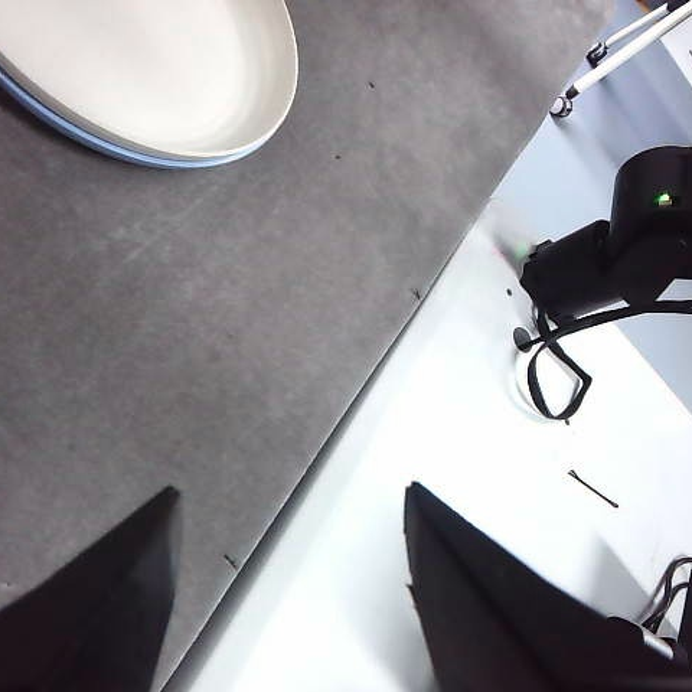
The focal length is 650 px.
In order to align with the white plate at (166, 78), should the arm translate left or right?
Left
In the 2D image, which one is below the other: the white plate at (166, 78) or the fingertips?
The fingertips
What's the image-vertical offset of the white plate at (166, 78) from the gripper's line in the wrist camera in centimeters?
Up: 8 centimeters
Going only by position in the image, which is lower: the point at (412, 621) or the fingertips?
The point at (412, 621)
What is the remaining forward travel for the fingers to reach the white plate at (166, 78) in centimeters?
30 centimeters
